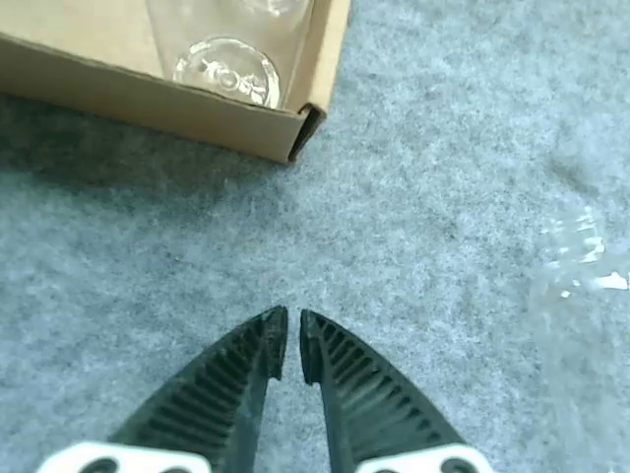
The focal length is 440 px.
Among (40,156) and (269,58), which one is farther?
(269,58)

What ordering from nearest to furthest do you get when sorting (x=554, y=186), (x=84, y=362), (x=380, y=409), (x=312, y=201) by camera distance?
(x=380, y=409), (x=84, y=362), (x=312, y=201), (x=554, y=186)

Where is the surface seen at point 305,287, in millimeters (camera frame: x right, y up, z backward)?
(-7, -17, -149)

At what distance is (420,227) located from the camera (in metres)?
0.164

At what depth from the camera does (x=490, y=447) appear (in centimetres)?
15.2

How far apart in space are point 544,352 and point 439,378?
1.72 inches

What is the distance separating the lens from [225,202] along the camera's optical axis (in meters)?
0.149

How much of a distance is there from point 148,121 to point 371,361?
10.2 cm

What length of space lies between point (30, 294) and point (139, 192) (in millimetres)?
43

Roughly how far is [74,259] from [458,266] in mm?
128

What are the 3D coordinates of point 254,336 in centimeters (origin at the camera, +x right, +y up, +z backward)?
(-1.8, -2.5, -11.2)

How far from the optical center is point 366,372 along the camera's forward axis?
0.333 ft

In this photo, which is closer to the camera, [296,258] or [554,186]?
[296,258]

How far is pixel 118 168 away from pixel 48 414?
7.5 centimetres

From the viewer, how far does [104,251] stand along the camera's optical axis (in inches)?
5.41

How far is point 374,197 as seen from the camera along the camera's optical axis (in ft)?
0.532

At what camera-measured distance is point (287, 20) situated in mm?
167

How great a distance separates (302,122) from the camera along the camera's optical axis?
12.3 cm

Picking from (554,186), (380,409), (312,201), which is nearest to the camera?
(380,409)

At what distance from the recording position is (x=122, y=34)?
152 millimetres

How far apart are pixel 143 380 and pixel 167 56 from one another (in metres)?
0.107

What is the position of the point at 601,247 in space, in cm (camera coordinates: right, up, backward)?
(11.2, -0.4, -18.1)

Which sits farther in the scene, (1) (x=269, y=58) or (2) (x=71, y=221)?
(1) (x=269, y=58)
